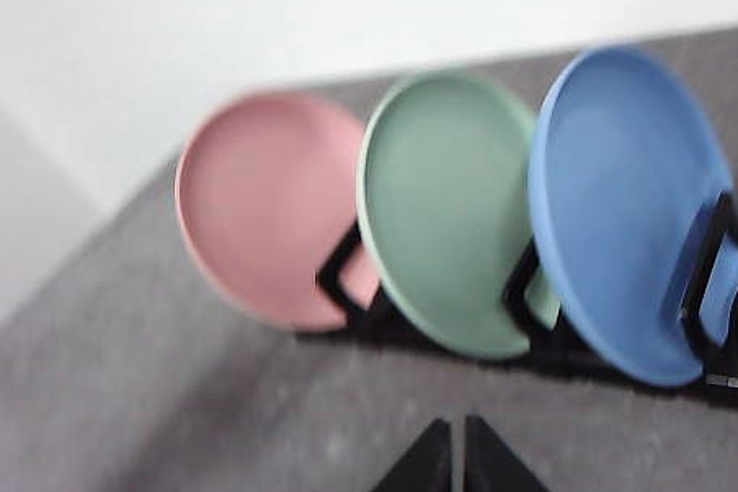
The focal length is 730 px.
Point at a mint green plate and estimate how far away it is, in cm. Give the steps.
Position in the image: (443, 193)
Endpoints: (441, 344), (447, 73)
Size in the image = √((447 − 441)² + (344 − 73)²) = 271 px
True size ≈ 18.5 cm
Depth = focal length × true size / size in the image = 730 × 18.5 / 271 = 49.8 cm
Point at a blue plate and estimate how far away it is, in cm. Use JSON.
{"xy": [627, 169], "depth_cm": 45.7}
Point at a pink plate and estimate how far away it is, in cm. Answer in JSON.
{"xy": [265, 177], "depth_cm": 60.3}
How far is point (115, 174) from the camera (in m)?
1.484
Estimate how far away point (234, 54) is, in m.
1.046
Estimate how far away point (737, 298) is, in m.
0.449
